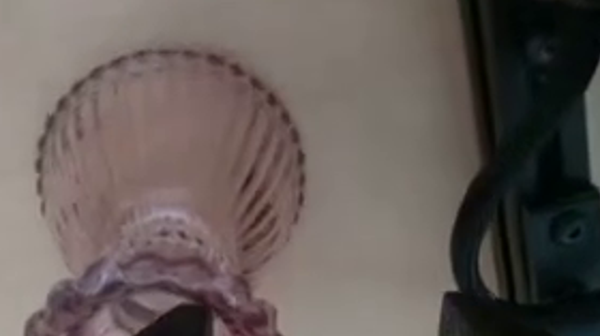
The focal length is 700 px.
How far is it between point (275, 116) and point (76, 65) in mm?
51

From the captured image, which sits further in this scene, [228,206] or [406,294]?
[406,294]

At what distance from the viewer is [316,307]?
198 mm

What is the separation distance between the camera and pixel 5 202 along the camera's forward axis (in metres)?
0.181

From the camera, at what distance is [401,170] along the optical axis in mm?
187

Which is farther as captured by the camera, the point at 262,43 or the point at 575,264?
the point at 262,43

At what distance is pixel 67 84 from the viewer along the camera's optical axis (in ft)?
0.567

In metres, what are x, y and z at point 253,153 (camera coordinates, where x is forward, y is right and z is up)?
(0.174, -0.012, 0.004)

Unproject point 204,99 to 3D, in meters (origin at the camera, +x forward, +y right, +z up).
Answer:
(0.172, -0.024, 0.017)

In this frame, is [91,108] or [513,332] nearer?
[513,332]

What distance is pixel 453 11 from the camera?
0.175m

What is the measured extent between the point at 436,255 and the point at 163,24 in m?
0.096

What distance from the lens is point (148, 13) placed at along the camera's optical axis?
169mm

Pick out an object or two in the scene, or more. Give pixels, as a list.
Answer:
- pale pink holder (172, 187)

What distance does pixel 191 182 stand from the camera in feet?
0.553

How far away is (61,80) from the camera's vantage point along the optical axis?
0.565ft

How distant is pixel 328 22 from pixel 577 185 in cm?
7.4

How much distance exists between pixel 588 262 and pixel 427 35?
7.2 centimetres
